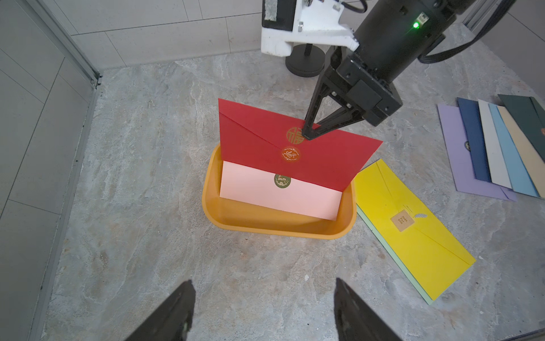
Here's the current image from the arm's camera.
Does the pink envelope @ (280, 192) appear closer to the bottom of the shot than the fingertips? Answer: no
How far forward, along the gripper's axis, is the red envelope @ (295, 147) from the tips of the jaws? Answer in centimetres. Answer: about 22.8 centimetres
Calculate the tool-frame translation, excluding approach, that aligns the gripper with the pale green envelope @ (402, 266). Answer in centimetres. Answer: 22.7 centimetres right, 17.7 centimetres down
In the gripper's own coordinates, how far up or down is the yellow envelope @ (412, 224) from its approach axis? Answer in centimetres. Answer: 13.6 centimetres down
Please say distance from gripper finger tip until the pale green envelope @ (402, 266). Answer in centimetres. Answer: about 32.7 centimetres
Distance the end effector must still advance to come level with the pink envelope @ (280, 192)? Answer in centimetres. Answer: about 23.3 centimetres
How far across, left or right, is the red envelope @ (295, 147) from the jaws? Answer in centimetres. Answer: 4.7 centimetres right
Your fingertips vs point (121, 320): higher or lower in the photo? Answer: higher
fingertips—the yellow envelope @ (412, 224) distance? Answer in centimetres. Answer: about 36.1 centimetres
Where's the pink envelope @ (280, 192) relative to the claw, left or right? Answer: right
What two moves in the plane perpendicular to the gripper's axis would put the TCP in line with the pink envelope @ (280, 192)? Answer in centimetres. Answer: 2.7 centimetres right, 9.0 centimetres down
